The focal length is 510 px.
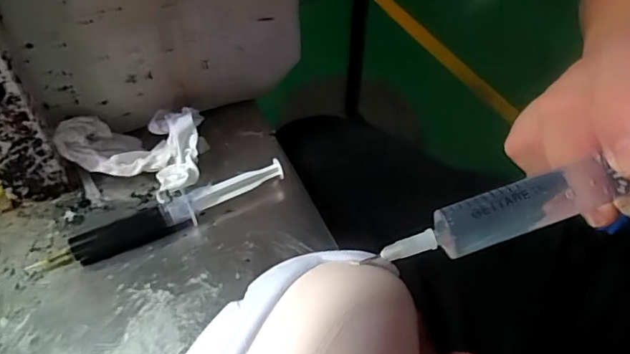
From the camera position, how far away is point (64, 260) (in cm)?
33.9

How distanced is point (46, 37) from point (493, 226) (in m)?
0.305

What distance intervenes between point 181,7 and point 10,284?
0.210 m

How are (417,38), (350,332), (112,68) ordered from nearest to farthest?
(350,332), (112,68), (417,38)

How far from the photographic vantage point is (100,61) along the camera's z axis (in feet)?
1.178

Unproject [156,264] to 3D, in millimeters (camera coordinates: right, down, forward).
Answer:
(-103, 56, 339)

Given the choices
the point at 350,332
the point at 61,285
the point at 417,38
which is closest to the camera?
the point at 350,332

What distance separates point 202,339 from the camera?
0.159 meters

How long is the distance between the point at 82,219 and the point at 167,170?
0.065 meters

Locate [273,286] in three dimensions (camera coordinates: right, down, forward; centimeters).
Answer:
(-1.3, 3.4, 16.0)

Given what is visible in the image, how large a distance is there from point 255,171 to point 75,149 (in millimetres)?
127

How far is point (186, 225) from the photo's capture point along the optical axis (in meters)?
0.357

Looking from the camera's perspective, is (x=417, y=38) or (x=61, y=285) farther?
(x=417, y=38)

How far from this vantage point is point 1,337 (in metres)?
0.307

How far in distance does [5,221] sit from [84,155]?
0.217ft

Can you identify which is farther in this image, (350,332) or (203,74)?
(203,74)

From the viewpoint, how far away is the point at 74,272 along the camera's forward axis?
33.5cm

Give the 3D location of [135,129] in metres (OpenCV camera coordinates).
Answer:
(-0.143, -0.038, 0.413)

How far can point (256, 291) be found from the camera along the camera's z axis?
0.161 m

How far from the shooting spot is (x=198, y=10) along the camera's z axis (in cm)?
36.2

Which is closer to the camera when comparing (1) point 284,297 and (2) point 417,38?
(1) point 284,297

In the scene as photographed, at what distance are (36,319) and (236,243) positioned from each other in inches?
4.87

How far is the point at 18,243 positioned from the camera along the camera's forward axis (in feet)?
1.141
